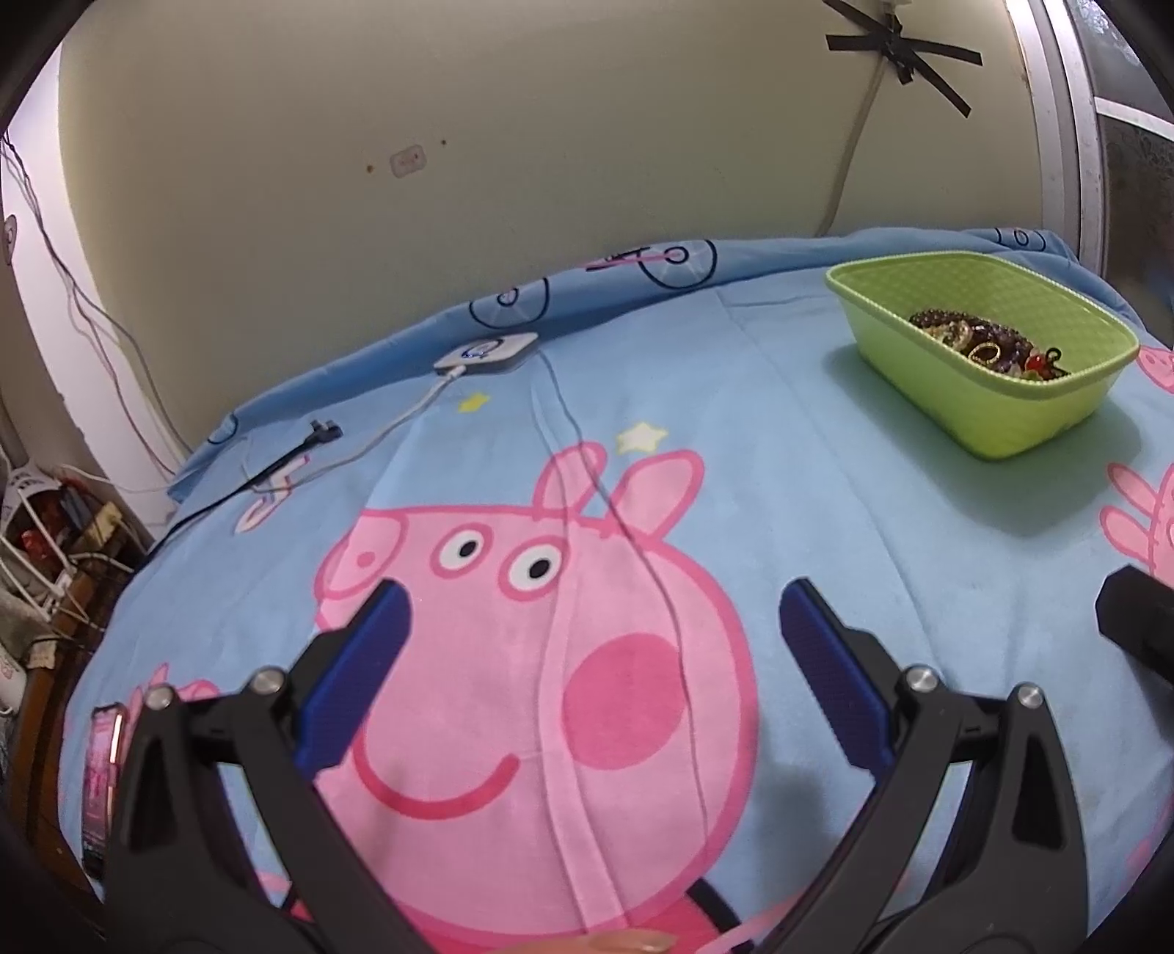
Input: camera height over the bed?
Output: About 138 mm
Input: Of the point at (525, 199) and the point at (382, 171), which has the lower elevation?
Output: The point at (525, 199)
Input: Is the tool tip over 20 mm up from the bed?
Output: Yes
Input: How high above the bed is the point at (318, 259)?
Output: About 150 mm
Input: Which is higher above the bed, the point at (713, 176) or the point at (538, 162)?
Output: The point at (538, 162)
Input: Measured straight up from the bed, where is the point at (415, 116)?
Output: About 238 mm
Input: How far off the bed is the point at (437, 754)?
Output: About 0 mm
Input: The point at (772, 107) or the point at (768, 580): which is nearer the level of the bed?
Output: The point at (768, 580)
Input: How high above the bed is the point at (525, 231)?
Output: About 92 mm
